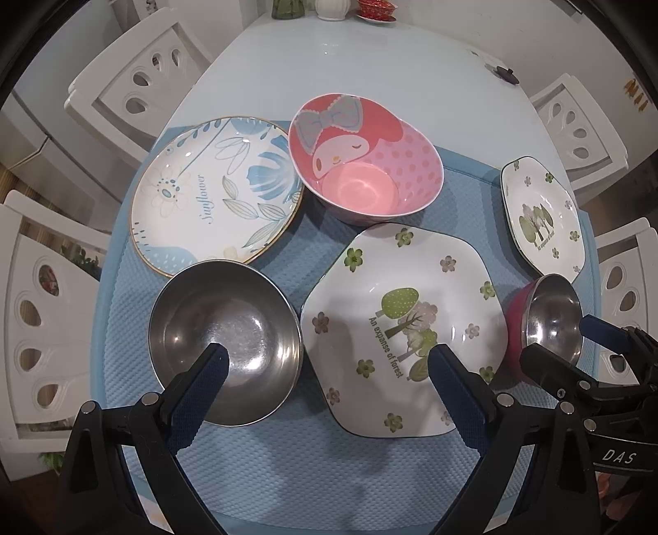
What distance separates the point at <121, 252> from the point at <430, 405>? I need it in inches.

Approximately 13.7 in.

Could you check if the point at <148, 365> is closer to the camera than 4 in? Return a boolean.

False

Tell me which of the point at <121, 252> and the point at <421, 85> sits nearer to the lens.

The point at <121, 252>.

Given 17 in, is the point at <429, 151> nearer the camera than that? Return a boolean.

True

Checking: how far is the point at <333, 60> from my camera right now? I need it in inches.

Approximately 12.4 in.

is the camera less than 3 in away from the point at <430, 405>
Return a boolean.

False

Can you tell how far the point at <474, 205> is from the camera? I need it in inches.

Approximately 9.9 in.

